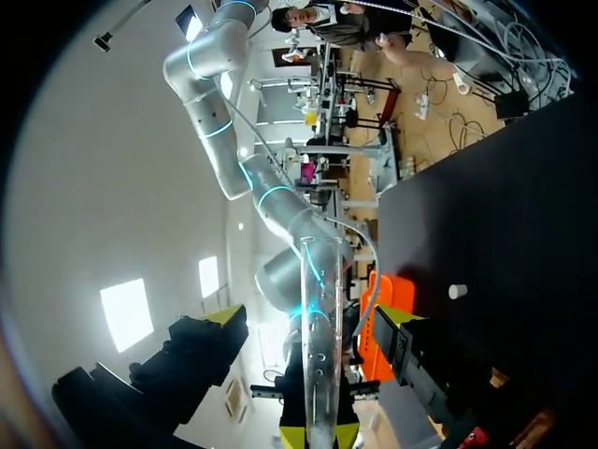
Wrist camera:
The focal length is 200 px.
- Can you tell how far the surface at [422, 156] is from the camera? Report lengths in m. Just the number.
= 1.42
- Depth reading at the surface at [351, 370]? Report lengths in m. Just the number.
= 2.50
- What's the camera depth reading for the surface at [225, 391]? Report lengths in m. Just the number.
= 2.66
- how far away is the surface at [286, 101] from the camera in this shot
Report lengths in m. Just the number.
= 5.15
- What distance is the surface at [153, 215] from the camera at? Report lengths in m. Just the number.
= 1.70
